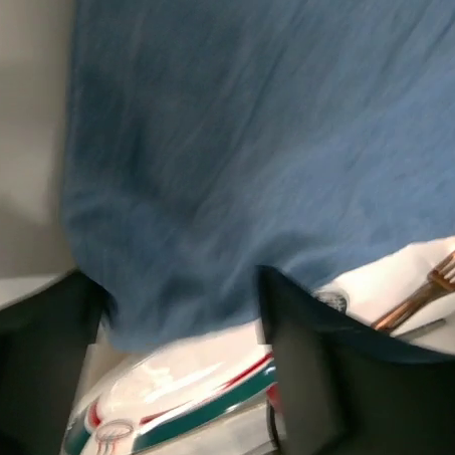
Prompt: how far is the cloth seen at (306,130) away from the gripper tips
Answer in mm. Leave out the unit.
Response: 69

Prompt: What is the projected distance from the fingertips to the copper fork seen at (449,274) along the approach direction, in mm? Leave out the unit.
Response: 157

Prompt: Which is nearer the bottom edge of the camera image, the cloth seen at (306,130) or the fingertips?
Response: The fingertips

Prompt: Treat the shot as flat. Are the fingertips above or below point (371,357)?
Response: Above

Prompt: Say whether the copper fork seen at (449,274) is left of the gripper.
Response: Nope

